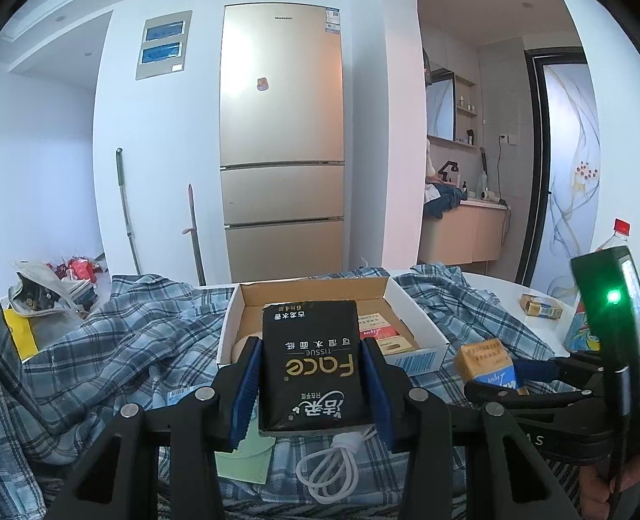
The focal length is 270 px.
the surface at x=410, y=163 vs the surface at x=348, y=130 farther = surface at x=348, y=130
distance camera to the surface at x=292, y=163 (inches) = 41
the surface at x=368, y=206 z distance from camera (inches) = 58
depth at the surface at x=291, y=261 (inches) = 46
the surface at x=295, y=154 distance from viewpoint (inches) = 41
the surface at x=292, y=163 to the surface at x=348, y=130 dist (inches) = 30
